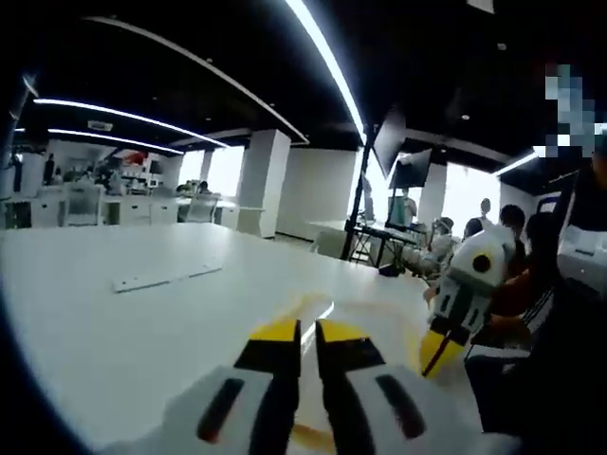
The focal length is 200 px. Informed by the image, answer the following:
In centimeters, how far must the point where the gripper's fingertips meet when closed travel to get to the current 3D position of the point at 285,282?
38.4

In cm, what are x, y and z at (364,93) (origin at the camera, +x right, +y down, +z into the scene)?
(92.0, -212.2, 255.9)

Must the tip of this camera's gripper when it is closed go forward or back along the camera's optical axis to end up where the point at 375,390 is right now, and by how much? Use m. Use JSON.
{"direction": "back", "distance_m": 0.084}

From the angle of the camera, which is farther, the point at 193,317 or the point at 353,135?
the point at 353,135

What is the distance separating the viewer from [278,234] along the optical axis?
5.434 metres

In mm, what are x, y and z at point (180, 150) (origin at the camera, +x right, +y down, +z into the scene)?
(-4009, -2438, 5085)

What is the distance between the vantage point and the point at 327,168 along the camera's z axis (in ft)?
16.601

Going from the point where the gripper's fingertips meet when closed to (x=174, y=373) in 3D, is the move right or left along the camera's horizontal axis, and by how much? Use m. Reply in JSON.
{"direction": "left", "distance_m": 0.143}

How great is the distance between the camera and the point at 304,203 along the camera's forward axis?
5.238m

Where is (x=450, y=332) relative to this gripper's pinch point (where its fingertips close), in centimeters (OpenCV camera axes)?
(15.7, 6.3, 2.7)

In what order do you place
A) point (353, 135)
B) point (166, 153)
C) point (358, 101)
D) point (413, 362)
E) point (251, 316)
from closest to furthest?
1. point (413, 362)
2. point (251, 316)
3. point (358, 101)
4. point (353, 135)
5. point (166, 153)

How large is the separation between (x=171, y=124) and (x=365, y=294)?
563.3 centimetres

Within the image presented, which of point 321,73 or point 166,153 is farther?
point 166,153

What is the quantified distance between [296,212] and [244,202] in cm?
141.0

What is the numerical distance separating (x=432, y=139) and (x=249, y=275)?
440.2 centimetres

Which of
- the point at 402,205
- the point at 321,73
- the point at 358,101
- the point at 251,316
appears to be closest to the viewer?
the point at 251,316

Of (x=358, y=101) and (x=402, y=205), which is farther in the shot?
(x=358, y=101)

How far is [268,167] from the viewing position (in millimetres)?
4459

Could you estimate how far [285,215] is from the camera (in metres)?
5.402

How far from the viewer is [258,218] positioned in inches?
170.48

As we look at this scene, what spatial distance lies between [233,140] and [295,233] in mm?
3278

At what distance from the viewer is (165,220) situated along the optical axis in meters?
1.953

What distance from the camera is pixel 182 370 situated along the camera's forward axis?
0.148m

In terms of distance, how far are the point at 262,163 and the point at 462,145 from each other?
15.137ft

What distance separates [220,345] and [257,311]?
4.60 inches

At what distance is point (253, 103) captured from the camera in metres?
3.294

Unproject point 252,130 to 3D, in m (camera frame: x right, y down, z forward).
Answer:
(-1.401, -2.505, 4.618)
